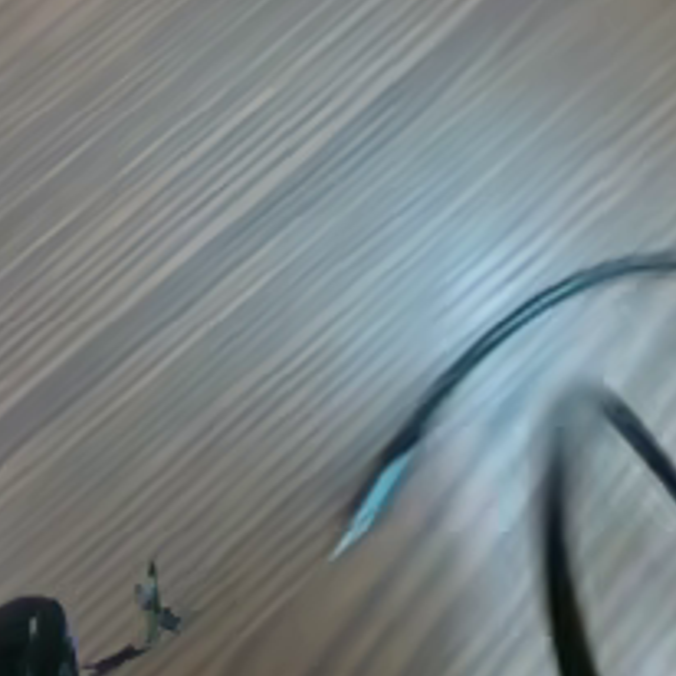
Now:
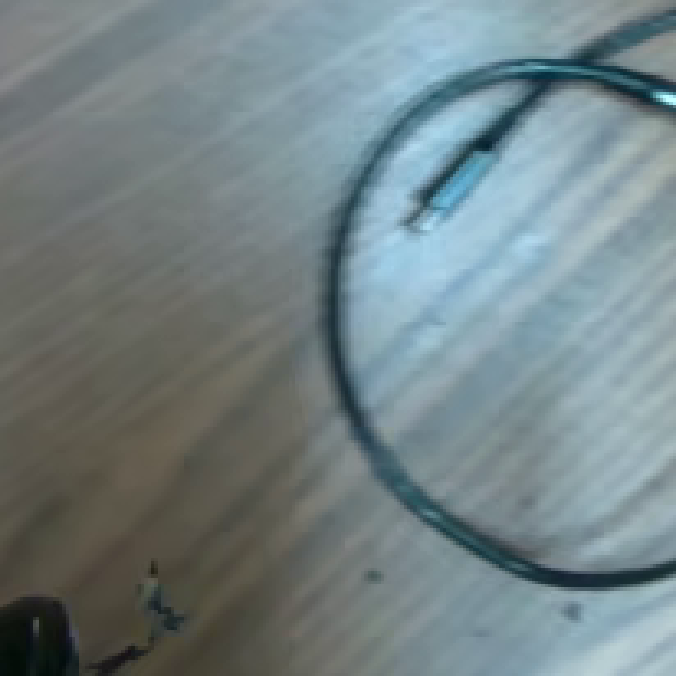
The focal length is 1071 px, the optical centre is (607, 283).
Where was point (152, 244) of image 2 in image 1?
[84, 588]
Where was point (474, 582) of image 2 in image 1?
out of view
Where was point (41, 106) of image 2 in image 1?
out of view
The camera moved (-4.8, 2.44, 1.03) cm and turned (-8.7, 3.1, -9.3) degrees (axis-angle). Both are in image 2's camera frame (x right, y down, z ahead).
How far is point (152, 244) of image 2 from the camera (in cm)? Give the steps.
Match in image 1: (84, 588)
Lens distortion: small
With the camera's turn undone = (84, 588) rotated by (8.7, -3.1, 9.3) degrees = (-5, 333)
Parallax in x = -5 - 152 = -157 px
Pixels from centre = -5 - 607 = -612 px
Depth = (focal length · move right - pixels from centre · move ahead) / parallax = (1071 · (-4.8) - (-612) · 1.03) / (-157) = (-5140.8 - (-630.36)) / (-157) = -4510.44 / (-157) = 28.7 cm
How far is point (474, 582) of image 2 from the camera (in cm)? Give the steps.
Match in image 1: out of view, so can't triangulate
Depth by eye ≈ 30.0 cm
